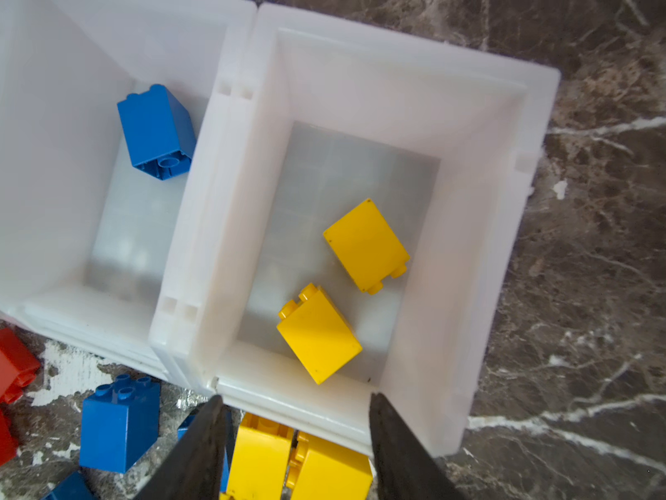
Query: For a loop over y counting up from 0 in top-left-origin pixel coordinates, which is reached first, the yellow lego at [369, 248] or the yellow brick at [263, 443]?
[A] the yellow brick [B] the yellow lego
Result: [B] the yellow lego
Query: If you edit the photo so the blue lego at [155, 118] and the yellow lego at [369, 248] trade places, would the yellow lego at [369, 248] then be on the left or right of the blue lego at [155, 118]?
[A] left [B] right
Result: [A] left
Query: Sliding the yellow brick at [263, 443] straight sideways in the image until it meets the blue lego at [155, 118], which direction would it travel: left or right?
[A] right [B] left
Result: [B] left
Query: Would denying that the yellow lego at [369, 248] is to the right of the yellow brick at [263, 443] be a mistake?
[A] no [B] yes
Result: [B] yes
